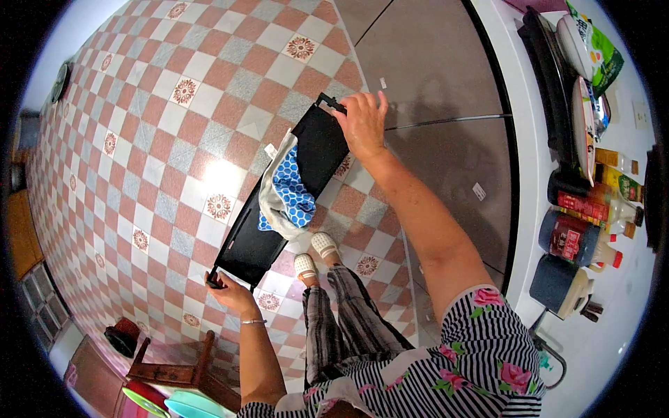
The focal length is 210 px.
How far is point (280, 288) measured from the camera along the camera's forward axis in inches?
42.90

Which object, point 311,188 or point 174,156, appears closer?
point 311,188

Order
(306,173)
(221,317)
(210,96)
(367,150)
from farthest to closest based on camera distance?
(221,317), (210,96), (306,173), (367,150)

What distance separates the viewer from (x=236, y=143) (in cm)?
87.9

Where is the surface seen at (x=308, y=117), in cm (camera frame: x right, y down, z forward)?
(-6.1, -18.6, 47.0)

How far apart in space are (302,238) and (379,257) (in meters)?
0.462

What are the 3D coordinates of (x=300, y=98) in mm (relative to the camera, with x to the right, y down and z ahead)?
(-163, -463, 910)

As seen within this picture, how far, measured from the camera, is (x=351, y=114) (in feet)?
1.190

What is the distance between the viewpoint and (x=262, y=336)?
38.5 cm

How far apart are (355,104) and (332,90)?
64.3 centimetres

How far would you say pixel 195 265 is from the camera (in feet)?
3.123

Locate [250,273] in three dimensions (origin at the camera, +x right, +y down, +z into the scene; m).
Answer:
(-0.227, 0.203, 0.516)

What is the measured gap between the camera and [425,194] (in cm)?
32.5

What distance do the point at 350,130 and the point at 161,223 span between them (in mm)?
1118

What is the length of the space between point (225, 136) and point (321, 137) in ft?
1.901

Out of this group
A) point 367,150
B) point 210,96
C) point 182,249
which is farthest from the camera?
point 182,249

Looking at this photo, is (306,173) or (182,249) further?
(182,249)

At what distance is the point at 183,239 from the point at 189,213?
0.159 meters

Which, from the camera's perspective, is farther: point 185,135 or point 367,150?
point 185,135

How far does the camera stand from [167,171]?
0.826 metres

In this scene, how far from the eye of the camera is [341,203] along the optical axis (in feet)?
3.430

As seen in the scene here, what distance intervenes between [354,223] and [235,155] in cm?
67.5

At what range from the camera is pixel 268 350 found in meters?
0.369
